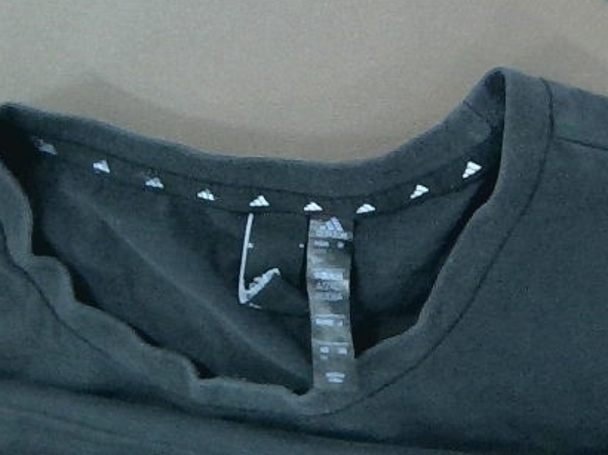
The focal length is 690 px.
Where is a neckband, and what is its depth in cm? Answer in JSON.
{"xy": [506, 105], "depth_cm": 21.9}
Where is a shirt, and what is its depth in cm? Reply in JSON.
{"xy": [549, 317], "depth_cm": 23.4}
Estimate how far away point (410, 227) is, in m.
0.241
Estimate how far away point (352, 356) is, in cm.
24.0
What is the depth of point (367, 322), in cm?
25.1
